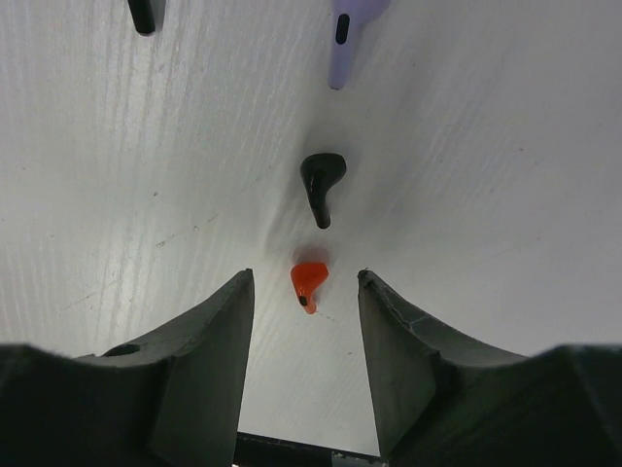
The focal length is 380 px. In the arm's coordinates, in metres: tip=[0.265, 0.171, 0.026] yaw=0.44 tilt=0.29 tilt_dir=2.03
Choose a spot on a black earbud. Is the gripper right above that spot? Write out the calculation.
Black earbud: at (323, 169)
Where the gripper would land: (306, 250)
Offset right in the image ≈ 0.005 m
Offset up in the image ≈ 0.042 m
Image right, in the arm's axes = (cos(yaw), sin(yaw)) = (cos(0.44), sin(0.44)) = (0.905, 0.426)
Image up, in the arm's axes = (-sin(yaw), cos(yaw)) = (-0.426, 0.905)
Move = offset right × image right + offset up × image up = 0.005 × (0.905, 0.426) + 0.042 × (-0.426, 0.905) = (-0.013, 0.040) m
Goal = tip + move = (0.265, 0.171) + (-0.013, 0.040) = (0.252, 0.211) m
Length of the move = √((-0.013)² + 0.040²) = 0.042 m
Lined up (within 0.02 m)? 0.042 ≥ 0.02, so no
